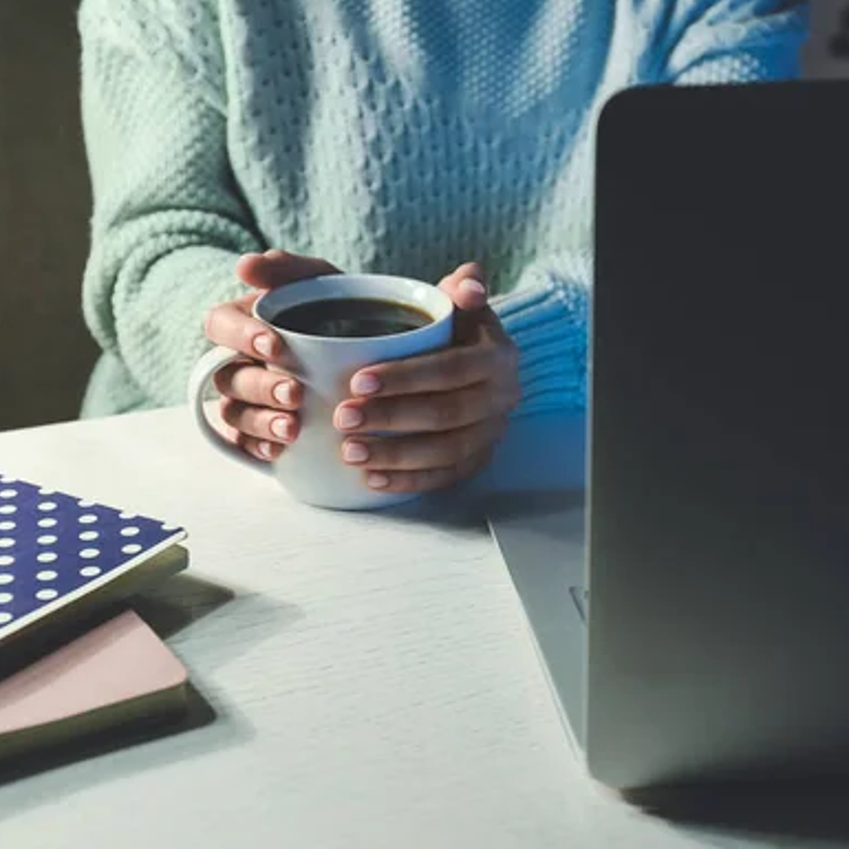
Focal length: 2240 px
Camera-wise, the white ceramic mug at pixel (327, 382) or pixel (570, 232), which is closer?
white ceramic mug at pixel (327, 382)

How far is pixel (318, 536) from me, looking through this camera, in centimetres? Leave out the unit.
105.4

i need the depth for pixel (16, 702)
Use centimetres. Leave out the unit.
88.8

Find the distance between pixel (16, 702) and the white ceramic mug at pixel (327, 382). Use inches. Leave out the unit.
9.4

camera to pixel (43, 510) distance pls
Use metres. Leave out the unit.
1.013

